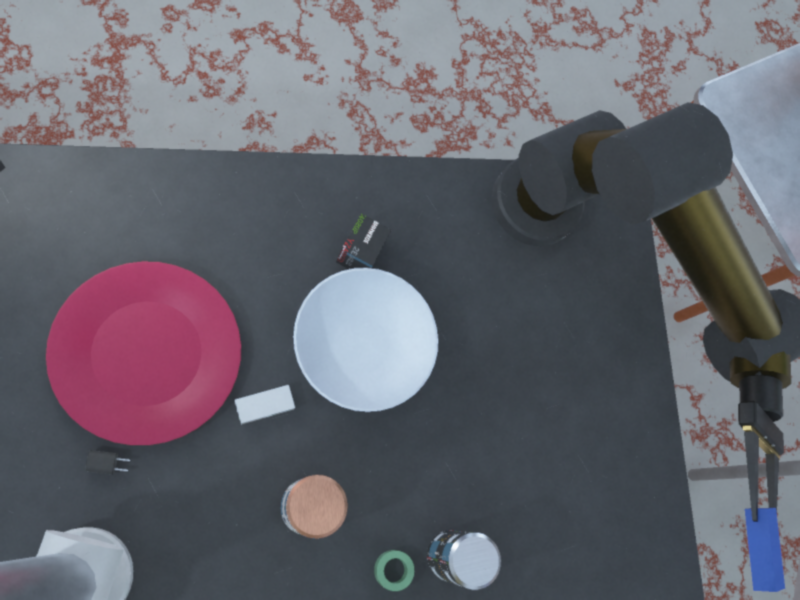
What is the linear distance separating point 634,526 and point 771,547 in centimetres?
18.7

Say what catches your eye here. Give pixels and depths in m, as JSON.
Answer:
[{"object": "can", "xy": [464, 558], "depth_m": 0.975}, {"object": "block", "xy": [765, 551], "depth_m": 1.037}]

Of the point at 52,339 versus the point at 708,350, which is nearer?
the point at 52,339

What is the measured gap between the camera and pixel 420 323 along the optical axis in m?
1.136

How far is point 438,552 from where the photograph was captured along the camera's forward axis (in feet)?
3.369

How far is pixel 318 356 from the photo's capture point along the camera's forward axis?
3.647 ft

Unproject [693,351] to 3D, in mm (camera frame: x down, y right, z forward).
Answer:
(127, 723, 1977)

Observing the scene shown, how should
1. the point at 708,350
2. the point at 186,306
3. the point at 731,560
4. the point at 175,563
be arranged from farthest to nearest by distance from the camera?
the point at 731,560
the point at 708,350
the point at 186,306
the point at 175,563

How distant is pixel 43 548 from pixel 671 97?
187.6cm

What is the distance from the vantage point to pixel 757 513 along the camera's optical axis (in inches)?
41.19

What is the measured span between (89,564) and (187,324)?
337 mm

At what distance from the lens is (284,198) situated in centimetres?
116.9

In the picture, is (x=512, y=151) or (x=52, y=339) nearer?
(x=52, y=339)

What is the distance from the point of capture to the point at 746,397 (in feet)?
3.729

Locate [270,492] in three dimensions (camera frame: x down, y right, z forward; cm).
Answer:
(25.5, -17.2, 106.5)

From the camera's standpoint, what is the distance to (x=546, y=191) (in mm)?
1087

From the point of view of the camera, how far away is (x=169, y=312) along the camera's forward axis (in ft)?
3.580

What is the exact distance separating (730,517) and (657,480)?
84.9cm
